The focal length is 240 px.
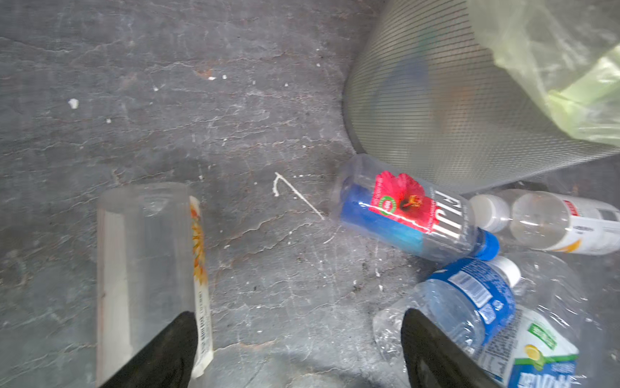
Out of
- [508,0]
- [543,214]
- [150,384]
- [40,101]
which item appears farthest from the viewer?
[543,214]

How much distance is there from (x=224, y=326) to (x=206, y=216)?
0.305 feet

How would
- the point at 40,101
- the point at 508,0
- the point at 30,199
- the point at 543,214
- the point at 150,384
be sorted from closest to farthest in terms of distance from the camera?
the point at 150,384
the point at 508,0
the point at 30,199
the point at 40,101
the point at 543,214

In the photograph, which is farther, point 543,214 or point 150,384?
point 543,214

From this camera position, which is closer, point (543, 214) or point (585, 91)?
point (585, 91)

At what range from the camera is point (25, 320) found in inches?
6.84

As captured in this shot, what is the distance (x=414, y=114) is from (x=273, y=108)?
151 millimetres

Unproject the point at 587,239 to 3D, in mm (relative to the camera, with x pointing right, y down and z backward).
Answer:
(311, 48, -287)

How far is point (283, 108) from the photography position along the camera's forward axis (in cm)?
28.6

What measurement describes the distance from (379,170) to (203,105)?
0.638ft

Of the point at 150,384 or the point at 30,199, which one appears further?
the point at 30,199

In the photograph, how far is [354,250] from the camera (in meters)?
0.263

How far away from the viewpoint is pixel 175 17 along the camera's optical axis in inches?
10.89

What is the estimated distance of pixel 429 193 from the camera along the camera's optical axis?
230 mm

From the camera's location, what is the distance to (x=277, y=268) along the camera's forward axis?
0.235 metres

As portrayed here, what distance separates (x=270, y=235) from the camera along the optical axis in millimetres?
241

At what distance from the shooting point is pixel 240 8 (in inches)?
12.12

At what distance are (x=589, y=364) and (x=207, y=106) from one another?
0.531m

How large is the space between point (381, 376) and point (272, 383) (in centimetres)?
10.4

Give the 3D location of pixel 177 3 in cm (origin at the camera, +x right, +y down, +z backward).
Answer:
(-16.0, -21.4, -28.2)

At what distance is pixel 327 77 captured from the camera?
1.043ft

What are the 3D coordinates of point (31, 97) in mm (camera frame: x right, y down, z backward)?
(-258, -84, -213)

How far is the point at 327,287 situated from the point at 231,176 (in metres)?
0.142
